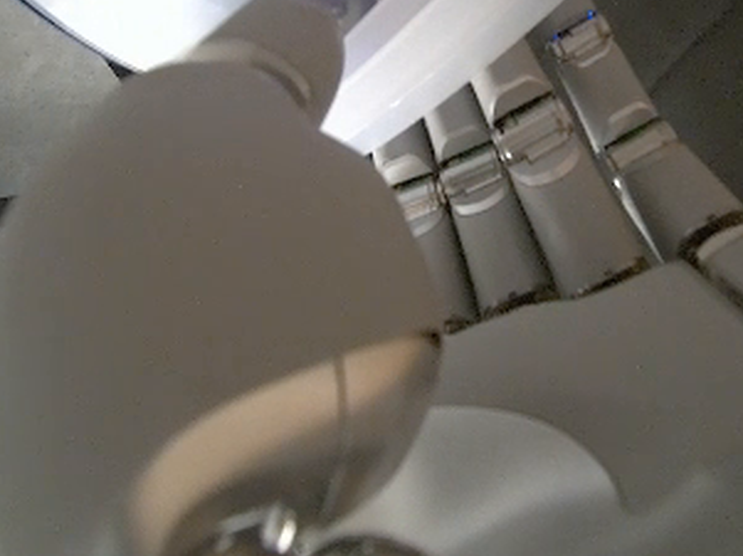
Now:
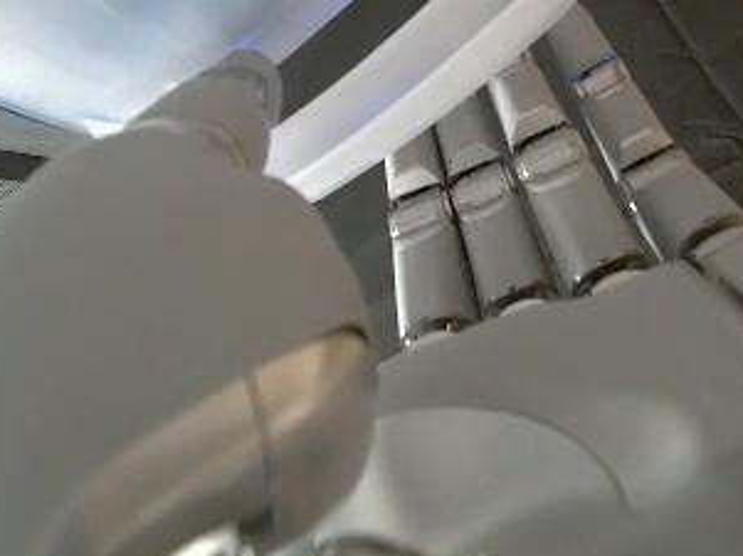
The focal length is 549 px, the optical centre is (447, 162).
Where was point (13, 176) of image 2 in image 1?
out of view
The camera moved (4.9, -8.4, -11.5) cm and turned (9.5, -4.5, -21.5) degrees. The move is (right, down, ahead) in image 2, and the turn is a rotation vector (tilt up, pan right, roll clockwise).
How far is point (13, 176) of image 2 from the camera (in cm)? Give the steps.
In image 1: out of view, so can't triangulate
Depth ≈ 139.4 cm
